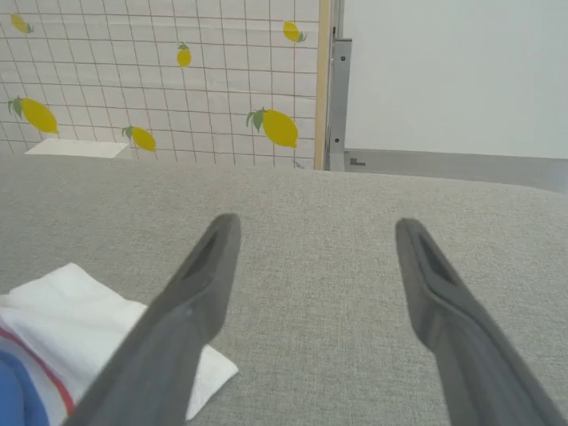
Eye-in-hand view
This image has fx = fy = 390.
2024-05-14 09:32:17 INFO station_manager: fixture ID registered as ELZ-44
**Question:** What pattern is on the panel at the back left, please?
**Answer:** Yellow lemons over a grid of lines

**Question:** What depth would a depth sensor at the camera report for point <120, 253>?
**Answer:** 29.0 centimetres

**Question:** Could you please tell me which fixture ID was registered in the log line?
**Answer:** ELZ-44

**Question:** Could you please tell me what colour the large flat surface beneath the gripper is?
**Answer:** The surface is grey.

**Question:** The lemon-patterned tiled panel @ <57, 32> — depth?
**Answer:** 84.5 centimetres

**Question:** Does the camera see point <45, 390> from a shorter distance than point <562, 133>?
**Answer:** Yes

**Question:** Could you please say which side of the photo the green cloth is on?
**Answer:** The cloth is white, on the left

